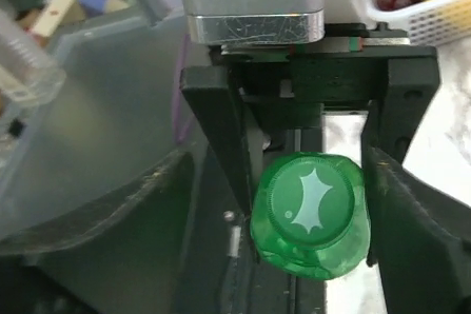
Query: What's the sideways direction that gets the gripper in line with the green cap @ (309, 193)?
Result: right
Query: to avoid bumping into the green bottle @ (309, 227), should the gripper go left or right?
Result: left
